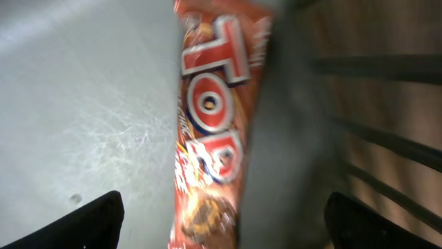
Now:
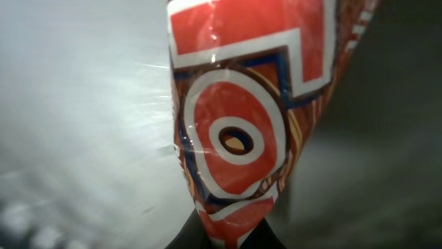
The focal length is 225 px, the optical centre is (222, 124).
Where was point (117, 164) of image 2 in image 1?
[25, 221]
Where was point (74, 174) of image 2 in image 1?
out of view
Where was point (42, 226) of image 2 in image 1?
out of view
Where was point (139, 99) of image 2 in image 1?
[41, 159]
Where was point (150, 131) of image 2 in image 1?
[53, 184]
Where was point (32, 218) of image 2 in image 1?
out of view
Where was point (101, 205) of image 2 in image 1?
out of view
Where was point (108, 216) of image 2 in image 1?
out of view
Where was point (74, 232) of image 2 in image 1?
out of view
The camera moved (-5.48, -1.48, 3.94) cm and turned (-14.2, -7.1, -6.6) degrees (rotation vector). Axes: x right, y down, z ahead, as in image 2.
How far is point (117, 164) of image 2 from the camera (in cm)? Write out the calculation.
Same point in image 1: (25, 221)
Lens distortion: small
Without the rotation = (25, 221) rotated by (14.2, 7.1, 6.6) degrees = (73, 137)
Disparity in x = 73 - 117 = -44 px
Pixels from centre = 73 - 222 = -149 px
Depth = (focal length * move right - pixels from centre * move ahead) / disparity = (225 * (-5.48) - (-149) * 3.94) / (-44) = (-1233 - (-587.06)) / (-44) = -645.94 / (-44) = 14.7 cm
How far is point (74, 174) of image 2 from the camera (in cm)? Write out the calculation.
Same point in image 1: out of view, so can't triangulate
Depth by eye: about 15.4 cm
